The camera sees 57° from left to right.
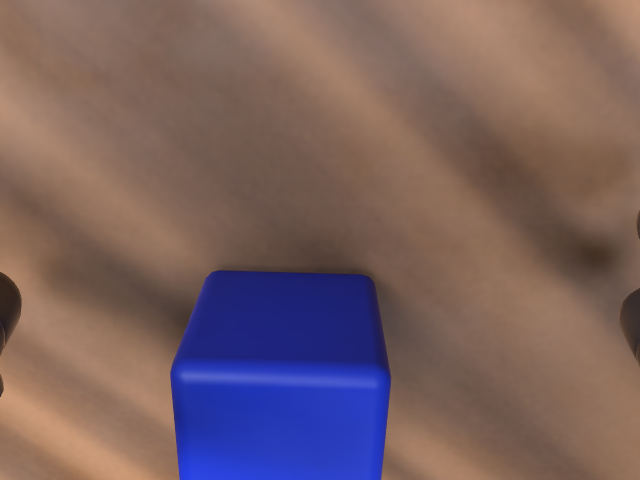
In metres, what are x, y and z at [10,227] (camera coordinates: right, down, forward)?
(-0.080, -0.003, 0.150)

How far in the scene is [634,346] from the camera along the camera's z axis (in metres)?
0.121

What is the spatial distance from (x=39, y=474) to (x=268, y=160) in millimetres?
128

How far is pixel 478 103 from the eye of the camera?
137mm

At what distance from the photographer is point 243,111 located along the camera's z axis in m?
0.138

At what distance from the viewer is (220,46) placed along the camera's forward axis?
13.2 cm

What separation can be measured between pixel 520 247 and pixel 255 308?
0.071m

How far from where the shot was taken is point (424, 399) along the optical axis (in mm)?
173

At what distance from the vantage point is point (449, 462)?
18.3 centimetres

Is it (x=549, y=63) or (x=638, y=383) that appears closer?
(x=549, y=63)

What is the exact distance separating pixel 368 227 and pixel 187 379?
60mm

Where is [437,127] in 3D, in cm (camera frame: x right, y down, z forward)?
(2.8, -2.7, 13.9)

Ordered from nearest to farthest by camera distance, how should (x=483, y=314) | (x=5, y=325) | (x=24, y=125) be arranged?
(x=5, y=325) → (x=24, y=125) → (x=483, y=314)

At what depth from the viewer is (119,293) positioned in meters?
0.158

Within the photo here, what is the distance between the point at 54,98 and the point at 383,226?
85mm

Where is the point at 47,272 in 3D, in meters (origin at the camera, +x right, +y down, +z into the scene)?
(-0.073, 0.009, 0.156)

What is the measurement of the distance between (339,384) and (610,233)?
85 millimetres

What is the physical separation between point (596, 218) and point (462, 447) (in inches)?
3.17

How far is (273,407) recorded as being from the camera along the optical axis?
4.61 inches

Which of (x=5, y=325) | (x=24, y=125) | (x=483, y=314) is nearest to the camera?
(x=5, y=325)

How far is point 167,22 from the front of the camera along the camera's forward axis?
130 millimetres

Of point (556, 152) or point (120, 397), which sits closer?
point (556, 152)

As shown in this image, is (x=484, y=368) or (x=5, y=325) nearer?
(x=5, y=325)
